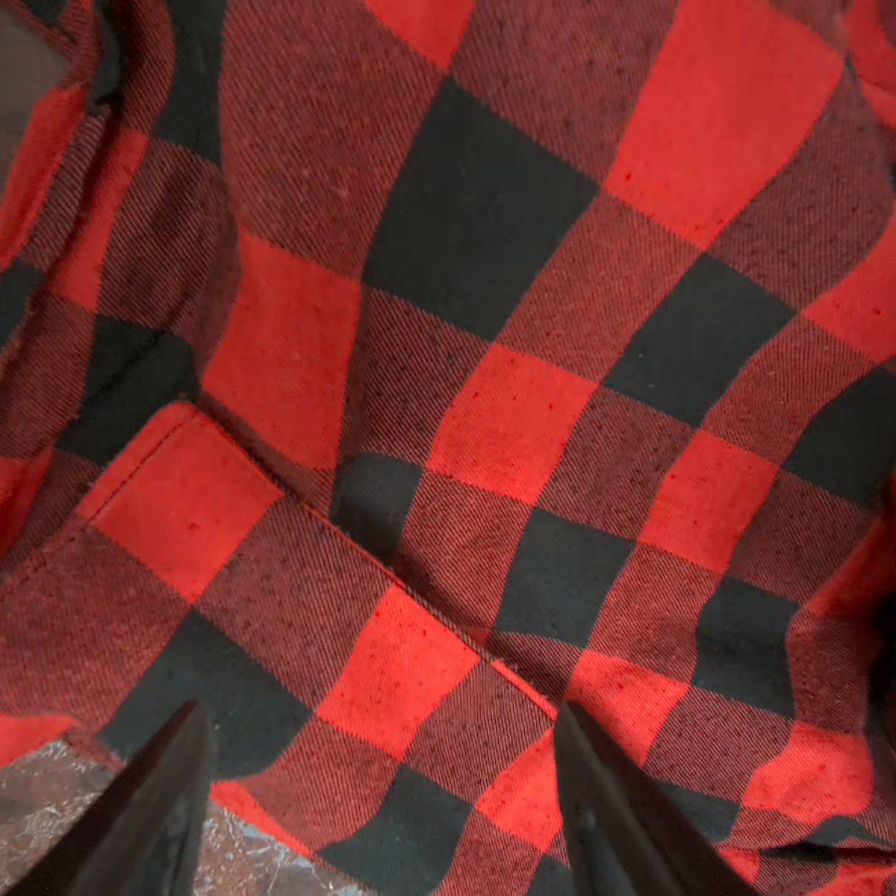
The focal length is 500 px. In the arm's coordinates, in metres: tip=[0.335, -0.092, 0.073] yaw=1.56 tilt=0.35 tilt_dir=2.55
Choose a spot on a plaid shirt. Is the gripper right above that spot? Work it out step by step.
Plaid shirt: at (533, 352)
Going straight down, the gripper lands at: (352, 636)
Offset right in the picture ≈ 0.047 m
Offset up in the picture ≈ 0.067 m
Picture right, in the arm's axes = (cos(yaw), sin(yaw)) = (cos(1.56), sin(1.56)) = (0.011, 1.000)
Picture up, in the arm's axes = (-sin(yaw), cos(yaw)) = (-1.000, 0.011)
Move = offset right × picture right + offset up × picture up = 0.047 × (0.011, 1.000) + 0.067 × (-1.000, 0.011) = (-0.066, 0.048) m
New position = tip + move = (0.335, -0.092) + (-0.066, 0.048) = (0.269, -0.044) m
Distance to move = √((-0.066)² + 0.048²) = 0.082 m
Lined up (within 0.02 m)? 0.082 ≥ 0.02, so no
